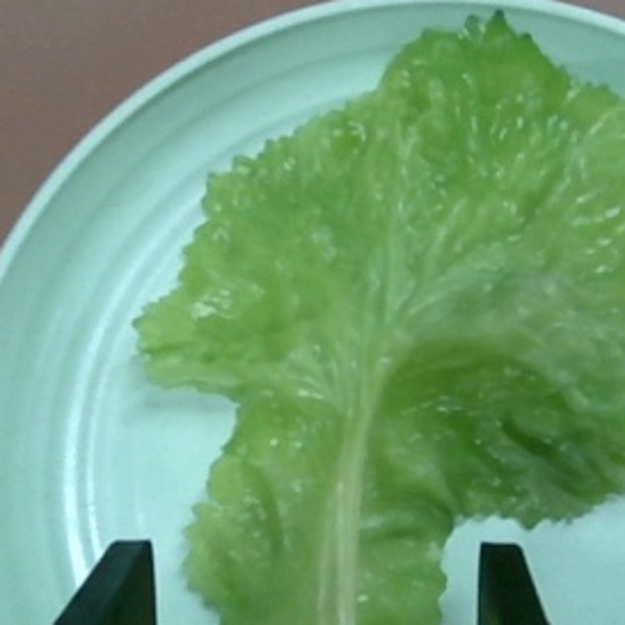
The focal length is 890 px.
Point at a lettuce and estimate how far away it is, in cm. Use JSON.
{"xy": [477, 296], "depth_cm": 17.9}
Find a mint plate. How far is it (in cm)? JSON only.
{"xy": [67, 408], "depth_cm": 18.6}
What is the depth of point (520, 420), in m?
0.18
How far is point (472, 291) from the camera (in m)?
0.18
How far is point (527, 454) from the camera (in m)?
0.18
